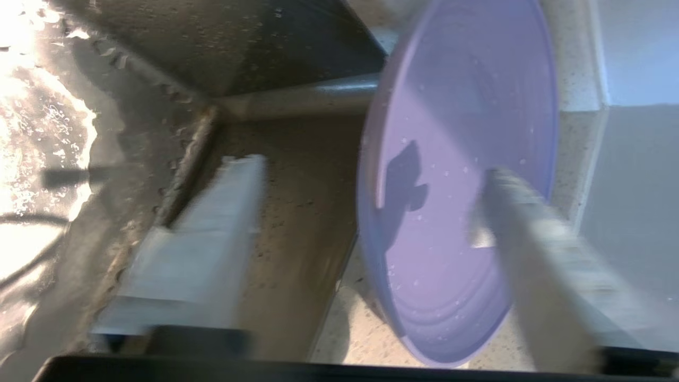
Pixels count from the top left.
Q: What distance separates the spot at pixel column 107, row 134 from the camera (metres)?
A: About 0.287 m from the camera.
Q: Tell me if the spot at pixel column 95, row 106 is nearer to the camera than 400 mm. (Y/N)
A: Y
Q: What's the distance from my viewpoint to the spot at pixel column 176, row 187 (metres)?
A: Somewhere near 0.328 m.
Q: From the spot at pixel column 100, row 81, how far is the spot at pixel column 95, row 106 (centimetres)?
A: Roughly 2.1 cm.
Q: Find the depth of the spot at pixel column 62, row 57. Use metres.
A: It's 0.262 m away.
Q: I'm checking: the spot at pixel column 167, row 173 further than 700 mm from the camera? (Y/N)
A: N
